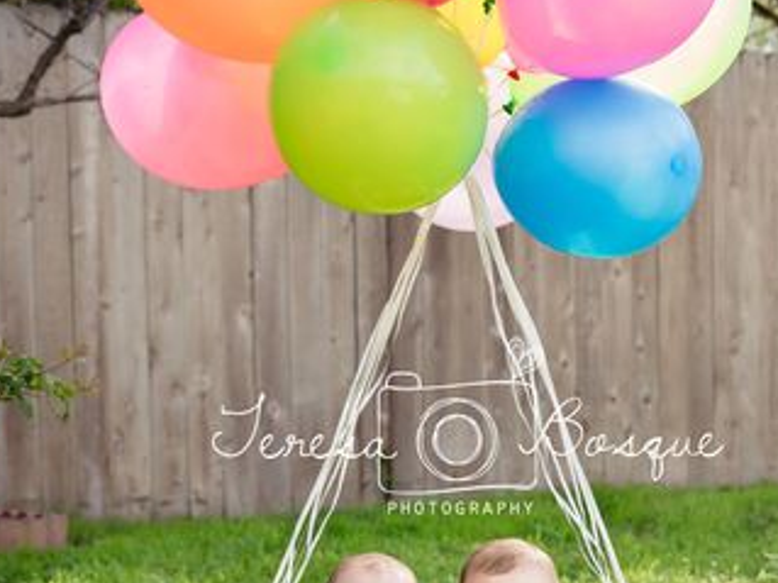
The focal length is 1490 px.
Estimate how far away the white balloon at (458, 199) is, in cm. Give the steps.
Edges: (507, 66), (446, 230)
Real span ≈ 34.4 cm
Apparent span = sqrt((507 - 446)^2 + (230 - 66)^2) = 175 px
Distance = focal length * real span / apparent span = 1490 * 34.4 / 175 = 292.9 cm
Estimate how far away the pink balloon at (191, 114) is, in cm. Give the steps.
Edges: (99, 102), (267, 102)
Real span ≈ 28.6 cm
Apparent span = 267 - 99 = 168 px
Distance = focal length * real span / apparent span = 1490 * 28.6 / 168 = 253.7 cm
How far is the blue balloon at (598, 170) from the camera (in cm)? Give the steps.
Edges: (493, 170), (702, 170)
Real span ≈ 33.3 cm
Apparent span = 702 - 493 = 209 px
Distance = focal length * real span / apparent span = 1490 * 33.3 / 209 = 237.4 cm
